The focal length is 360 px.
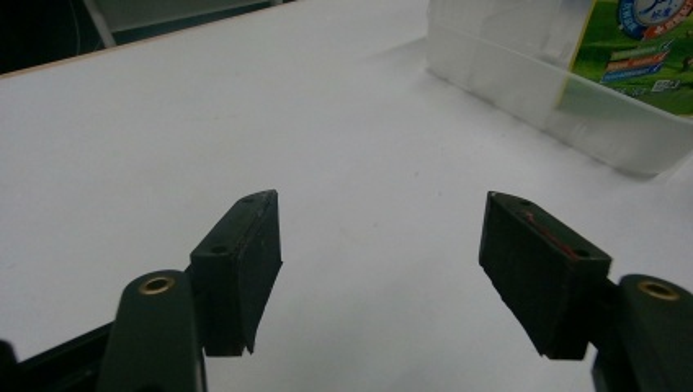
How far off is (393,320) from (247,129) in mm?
182

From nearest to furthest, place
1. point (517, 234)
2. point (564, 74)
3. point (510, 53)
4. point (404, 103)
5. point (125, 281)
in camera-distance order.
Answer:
point (517, 234) < point (125, 281) < point (564, 74) < point (510, 53) < point (404, 103)

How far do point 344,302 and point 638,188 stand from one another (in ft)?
0.71

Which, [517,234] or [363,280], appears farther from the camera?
[363,280]

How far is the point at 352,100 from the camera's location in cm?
30.7

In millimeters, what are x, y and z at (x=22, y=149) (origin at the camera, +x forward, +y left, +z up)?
(256, 236, 34)

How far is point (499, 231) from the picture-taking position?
0.313ft

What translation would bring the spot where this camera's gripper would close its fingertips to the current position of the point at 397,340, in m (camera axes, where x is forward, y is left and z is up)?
(0.054, -0.015, -0.061)

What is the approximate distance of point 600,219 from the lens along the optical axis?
22.1 cm

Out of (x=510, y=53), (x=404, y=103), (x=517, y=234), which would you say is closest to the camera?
(x=517, y=234)

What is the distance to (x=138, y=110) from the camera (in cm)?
29.2

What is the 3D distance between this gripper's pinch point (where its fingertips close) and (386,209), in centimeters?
11.1

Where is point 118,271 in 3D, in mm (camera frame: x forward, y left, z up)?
(189, 123, -41)

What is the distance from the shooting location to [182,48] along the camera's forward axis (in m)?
0.37

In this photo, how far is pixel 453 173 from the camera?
247 millimetres

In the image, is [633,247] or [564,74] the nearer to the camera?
[633,247]

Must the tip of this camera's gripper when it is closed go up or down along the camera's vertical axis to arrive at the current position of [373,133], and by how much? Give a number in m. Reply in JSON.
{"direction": "up", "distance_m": 0.057}

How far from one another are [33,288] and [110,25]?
5.061 ft

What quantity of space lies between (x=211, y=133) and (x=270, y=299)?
152 mm

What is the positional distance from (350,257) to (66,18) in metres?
1.75

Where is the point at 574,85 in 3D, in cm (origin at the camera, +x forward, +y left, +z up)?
(24.1, -15.6, 7.6)

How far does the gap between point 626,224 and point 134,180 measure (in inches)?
12.51

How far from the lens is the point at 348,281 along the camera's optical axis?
189mm

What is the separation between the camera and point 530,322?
83 mm

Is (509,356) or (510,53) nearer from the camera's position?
(509,356)

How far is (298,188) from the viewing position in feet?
0.77

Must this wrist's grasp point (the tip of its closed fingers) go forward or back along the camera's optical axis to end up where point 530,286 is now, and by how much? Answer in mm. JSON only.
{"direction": "back", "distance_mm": 31}
